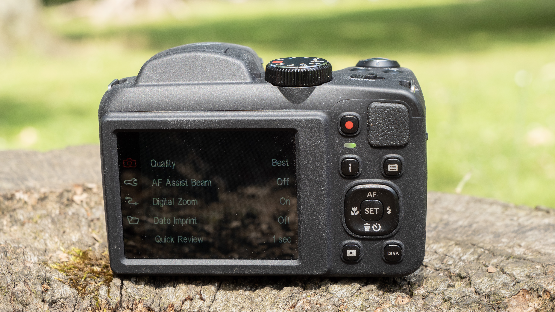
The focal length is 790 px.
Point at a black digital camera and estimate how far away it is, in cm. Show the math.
Position in the image: (263, 166)
Opposite edges: (103, 159), (425, 173)
Size in the image = √((425 - 103)² + (173 - 159)²) = 322 px
True size ≈ 11.4 cm
Distance = focal length × true size / size in the image = 790 × 11.4 / 322 = 28.0 cm
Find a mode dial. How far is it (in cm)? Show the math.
Position in the image: (298, 71)
Opposite edges: (266, 72), (331, 71)
Size in the image = √((331 - 266)² + (72 - 71)²) = 65 px
True size ≈ 2.2 cm
Distance = focal length × true size / size in the image = 790 × 2.2 / 65 = 26.7 cm
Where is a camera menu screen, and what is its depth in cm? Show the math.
Position in the image: (208, 195)
Opposite edges: (120, 188), (295, 198)
Size in the image = √((295 - 120)² + (198 - 188)²) = 175 px
True size ≈ 6.2 cm
Distance = focal length × true size / size in the image = 790 × 6.2 / 175 = 28.0 cm
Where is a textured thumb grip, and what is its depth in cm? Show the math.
Position in the image: (388, 124)
Opposite edges: (383, 103), (392, 147)
Size in the image = √((392 - 383)² + (147 - 103)²) = 45 px
True size ≈ 1.5 cm
Distance = focal length × true size / size in the image = 790 × 1.5 / 45 = 26.3 cm
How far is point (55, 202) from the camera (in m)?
0.35
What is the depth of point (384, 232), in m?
0.28
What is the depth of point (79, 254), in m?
0.31
